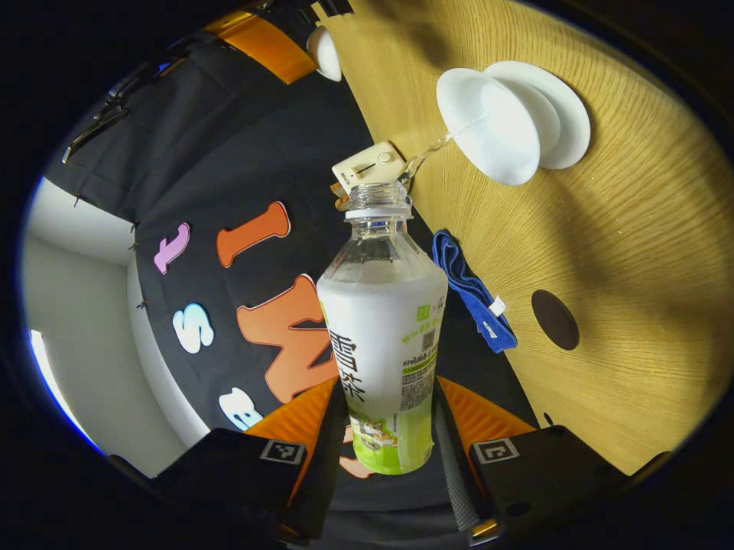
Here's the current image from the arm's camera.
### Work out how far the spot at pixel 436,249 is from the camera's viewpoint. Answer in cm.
Roughly 59.7 cm.

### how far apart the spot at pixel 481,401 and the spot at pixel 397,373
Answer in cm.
About 5.1 cm, straight-line.

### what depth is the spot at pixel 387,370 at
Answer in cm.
Close to 8.7 cm.

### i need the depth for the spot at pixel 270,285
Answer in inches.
The spot at pixel 270,285 sits about 27.2 in away.

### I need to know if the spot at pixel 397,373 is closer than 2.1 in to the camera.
Nope.

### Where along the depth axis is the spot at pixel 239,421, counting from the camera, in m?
0.647 m from the camera.

